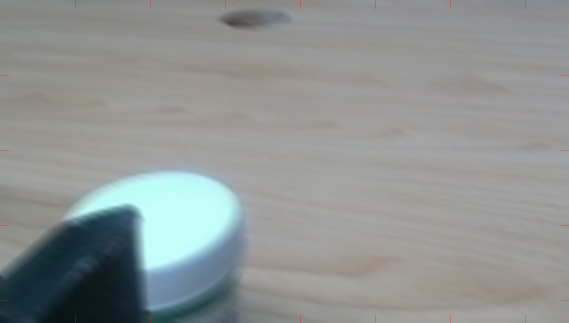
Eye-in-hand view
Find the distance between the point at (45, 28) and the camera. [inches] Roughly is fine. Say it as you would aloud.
nineteen inches
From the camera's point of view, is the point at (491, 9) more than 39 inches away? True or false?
false
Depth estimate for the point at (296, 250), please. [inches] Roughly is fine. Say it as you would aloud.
eight inches
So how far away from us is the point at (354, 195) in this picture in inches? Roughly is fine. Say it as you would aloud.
nine inches
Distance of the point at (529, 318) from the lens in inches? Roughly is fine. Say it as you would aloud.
seven inches
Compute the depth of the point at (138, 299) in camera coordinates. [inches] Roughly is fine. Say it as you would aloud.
four inches
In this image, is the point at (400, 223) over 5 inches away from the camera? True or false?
true
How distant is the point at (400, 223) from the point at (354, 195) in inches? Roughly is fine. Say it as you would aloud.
one inch
